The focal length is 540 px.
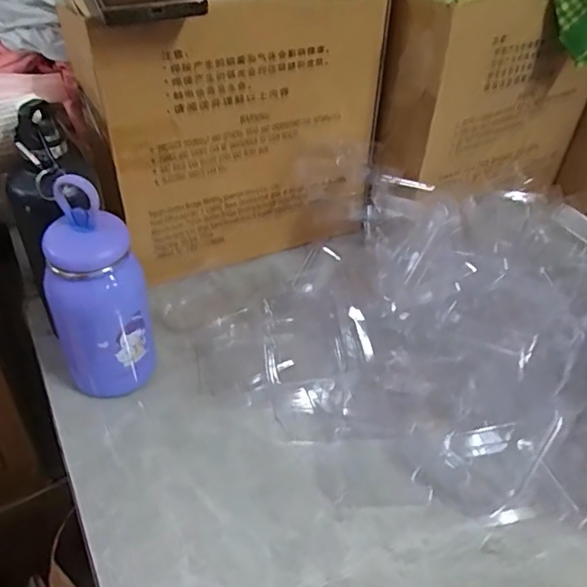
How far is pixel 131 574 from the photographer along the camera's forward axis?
1.199 ft

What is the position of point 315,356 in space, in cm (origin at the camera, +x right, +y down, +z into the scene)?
(1.9, 5.6, 49.0)

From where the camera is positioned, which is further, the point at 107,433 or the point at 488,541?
the point at 107,433

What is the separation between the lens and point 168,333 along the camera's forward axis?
0.52m

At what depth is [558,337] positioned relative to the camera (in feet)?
1.55

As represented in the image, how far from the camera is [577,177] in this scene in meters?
0.71

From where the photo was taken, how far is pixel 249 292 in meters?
0.54

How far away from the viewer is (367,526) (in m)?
0.39

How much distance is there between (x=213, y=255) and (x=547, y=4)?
42.1 centimetres

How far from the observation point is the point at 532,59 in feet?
1.85

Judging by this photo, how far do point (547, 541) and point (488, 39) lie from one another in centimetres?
43.3

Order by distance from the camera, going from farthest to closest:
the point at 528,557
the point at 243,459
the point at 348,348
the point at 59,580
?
the point at 59,580 → the point at 348,348 → the point at 243,459 → the point at 528,557

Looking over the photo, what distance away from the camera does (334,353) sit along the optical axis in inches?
19.36

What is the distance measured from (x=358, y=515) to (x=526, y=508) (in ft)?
0.41

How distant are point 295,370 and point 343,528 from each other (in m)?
0.14

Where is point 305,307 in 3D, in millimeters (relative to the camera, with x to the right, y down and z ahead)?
(11, 13, 522)

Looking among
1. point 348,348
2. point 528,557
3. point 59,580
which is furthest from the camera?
point 59,580

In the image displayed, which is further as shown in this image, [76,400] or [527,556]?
[76,400]

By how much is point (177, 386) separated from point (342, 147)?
301 millimetres

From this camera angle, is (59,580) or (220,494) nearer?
(220,494)

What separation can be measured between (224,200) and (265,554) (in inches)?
13.15

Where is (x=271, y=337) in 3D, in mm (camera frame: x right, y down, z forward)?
(-21, 40, 503)

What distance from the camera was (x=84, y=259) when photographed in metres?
0.38
